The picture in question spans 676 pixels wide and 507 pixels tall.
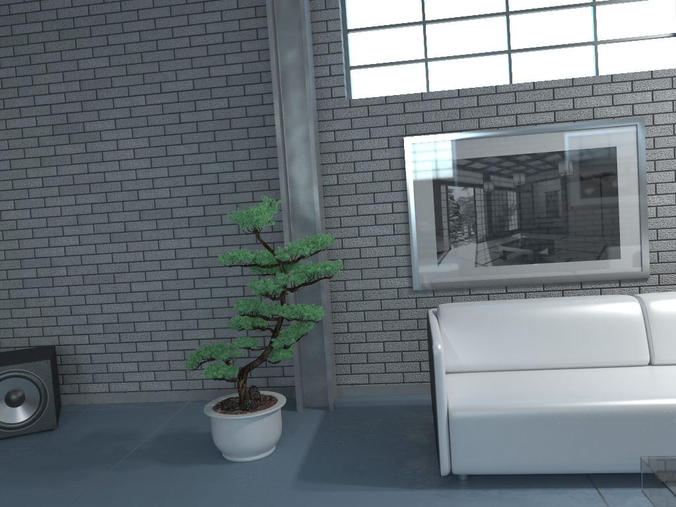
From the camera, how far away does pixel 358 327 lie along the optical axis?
3982 mm

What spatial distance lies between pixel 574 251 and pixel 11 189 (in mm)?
3924

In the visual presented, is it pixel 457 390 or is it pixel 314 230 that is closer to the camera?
pixel 457 390

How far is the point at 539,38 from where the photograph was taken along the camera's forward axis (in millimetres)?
3887

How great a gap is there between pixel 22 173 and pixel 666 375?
4242 mm

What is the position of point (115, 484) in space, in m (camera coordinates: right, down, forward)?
(-1.10, 1.14, 2.88)

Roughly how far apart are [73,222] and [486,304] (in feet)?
9.57

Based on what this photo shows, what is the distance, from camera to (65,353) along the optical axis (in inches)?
168

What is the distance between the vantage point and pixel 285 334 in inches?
116

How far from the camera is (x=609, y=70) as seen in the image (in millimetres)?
3846

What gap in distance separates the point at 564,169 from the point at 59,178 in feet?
11.3

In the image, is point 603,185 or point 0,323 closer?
point 603,185

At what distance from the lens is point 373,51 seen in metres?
4.03

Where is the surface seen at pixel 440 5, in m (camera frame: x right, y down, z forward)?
(0.69, -1.67, 3.95)

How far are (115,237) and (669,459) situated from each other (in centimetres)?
355

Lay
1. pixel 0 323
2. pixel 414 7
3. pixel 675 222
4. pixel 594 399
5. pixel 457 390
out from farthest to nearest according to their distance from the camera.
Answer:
pixel 0 323, pixel 414 7, pixel 675 222, pixel 457 390, pixel 594 399

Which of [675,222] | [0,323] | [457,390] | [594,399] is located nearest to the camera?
[594,399]

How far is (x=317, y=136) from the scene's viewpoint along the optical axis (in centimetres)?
377

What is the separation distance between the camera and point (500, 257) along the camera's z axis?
12.5ft

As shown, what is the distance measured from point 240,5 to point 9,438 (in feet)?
10.3

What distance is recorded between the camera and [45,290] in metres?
4.25

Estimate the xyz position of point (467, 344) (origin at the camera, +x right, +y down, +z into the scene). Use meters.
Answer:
(0.68, 0.48, 3.10)

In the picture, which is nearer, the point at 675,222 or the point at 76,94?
the point at 675,222
